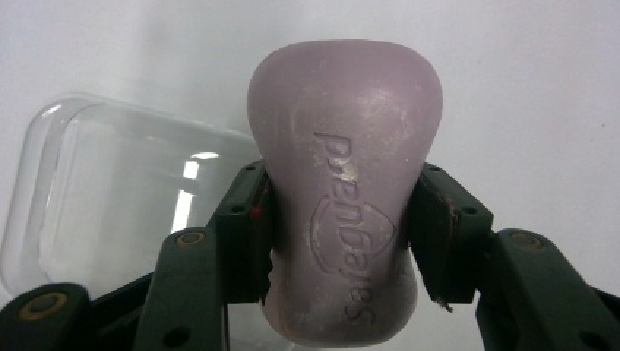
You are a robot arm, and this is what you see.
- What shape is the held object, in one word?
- Hourglass
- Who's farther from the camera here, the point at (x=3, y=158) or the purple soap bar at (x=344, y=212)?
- the point at (x=3, y=158)
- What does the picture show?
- A black gripper holds a purple bar of soap with raised lettering, next to a clear plastic container on a white surface.
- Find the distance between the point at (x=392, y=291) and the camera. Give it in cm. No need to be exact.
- ~8 cm
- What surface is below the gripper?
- A plain white surface
